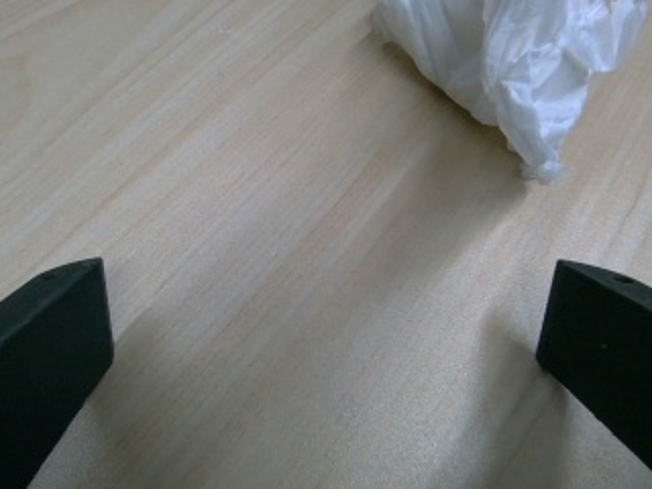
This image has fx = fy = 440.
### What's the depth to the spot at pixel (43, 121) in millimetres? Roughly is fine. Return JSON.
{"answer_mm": 119}

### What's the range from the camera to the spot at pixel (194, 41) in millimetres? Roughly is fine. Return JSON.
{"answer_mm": 138}

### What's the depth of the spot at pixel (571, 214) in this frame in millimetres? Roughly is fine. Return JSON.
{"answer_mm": 122}

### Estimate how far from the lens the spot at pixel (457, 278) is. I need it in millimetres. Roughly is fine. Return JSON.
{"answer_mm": 110}

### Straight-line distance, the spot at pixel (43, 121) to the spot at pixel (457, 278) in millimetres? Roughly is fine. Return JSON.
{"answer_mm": 121}

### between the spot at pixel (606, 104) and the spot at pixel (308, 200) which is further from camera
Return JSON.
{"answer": "spot at pixel (606, 104)"}

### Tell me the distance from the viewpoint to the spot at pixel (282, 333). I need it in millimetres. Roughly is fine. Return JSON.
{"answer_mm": 99}

